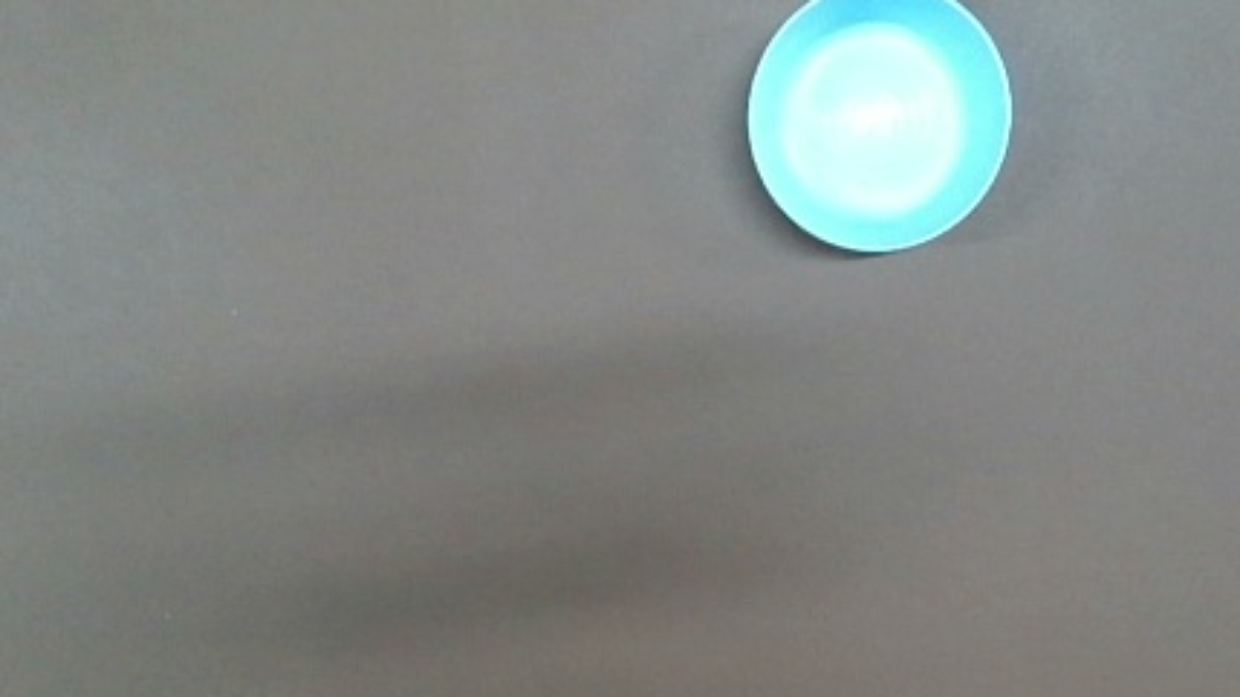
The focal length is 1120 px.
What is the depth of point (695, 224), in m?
0.561
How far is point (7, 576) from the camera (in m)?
0.619
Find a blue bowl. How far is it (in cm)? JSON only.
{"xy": [880, 111], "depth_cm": 53.8}
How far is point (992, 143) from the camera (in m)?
0.525
